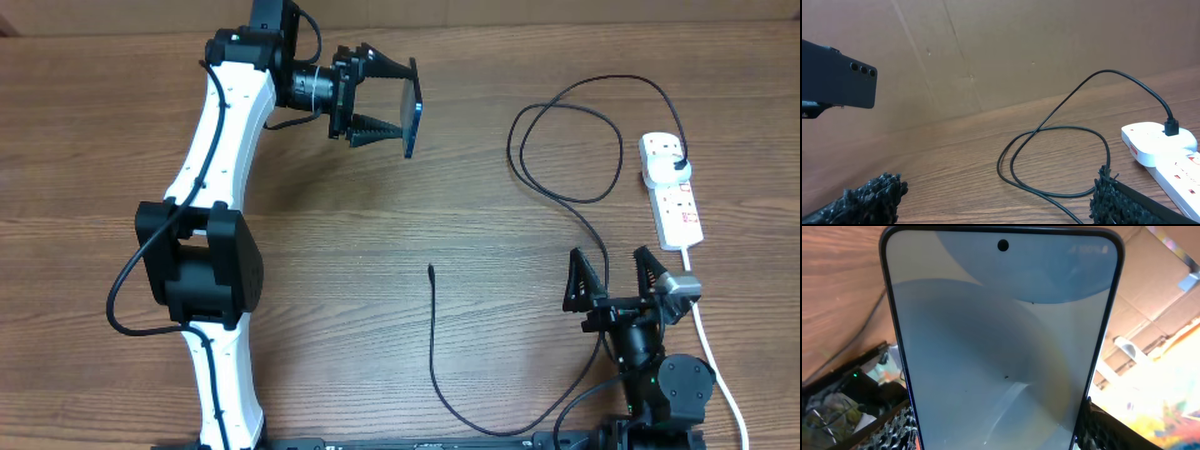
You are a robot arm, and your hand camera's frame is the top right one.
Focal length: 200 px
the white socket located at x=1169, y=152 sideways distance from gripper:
21.8 cm to the right
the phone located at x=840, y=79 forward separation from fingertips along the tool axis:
21.5 cm
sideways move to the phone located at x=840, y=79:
23.7 cm to the left
